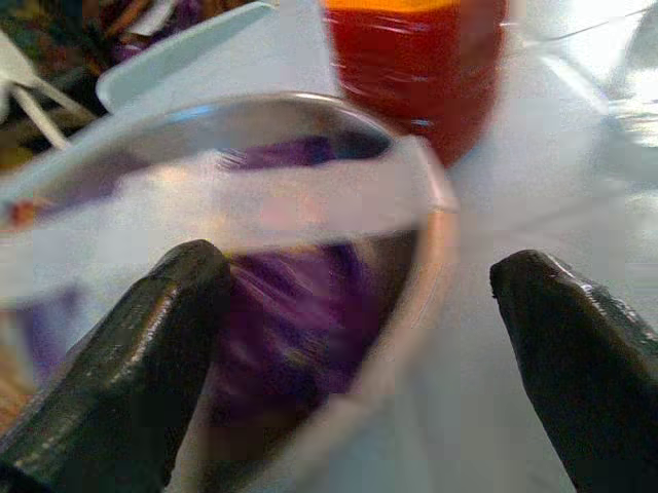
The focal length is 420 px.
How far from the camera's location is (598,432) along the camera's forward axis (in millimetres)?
65

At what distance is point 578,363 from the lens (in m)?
0.069

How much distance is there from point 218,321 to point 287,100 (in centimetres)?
10.0

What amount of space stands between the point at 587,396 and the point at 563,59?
251 millimetres

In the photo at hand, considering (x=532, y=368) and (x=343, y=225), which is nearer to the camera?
(x=532, y=368)

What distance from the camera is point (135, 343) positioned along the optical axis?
67 millimetres

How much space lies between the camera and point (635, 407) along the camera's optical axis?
6.0cm

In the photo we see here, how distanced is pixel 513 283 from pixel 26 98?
1134 mm

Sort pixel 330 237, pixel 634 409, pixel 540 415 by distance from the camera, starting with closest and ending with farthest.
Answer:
pixel 634 409 → pixel 540 415 → pixel 330 237

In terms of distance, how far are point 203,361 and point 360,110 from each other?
110mm

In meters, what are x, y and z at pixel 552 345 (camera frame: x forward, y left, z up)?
(0.076, -0.040, -0.019)

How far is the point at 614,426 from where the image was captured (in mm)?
62

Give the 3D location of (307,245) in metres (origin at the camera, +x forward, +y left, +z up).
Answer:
(0.124, 0.006, -0.001)

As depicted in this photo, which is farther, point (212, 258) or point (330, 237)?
point (330, 237)

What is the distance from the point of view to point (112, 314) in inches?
2.81

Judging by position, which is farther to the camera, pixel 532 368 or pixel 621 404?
pixel 532 368

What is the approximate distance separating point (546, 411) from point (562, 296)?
0.073 feet

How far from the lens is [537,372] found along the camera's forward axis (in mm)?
80

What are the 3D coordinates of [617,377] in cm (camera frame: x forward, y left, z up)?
(6.1, -4.2, -2.0)

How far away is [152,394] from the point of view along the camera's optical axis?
0.199 feet

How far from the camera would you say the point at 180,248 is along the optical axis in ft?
0.293

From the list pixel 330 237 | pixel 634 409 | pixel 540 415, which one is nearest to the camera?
pixel 634 409

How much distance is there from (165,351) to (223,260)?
2.5 centimetres
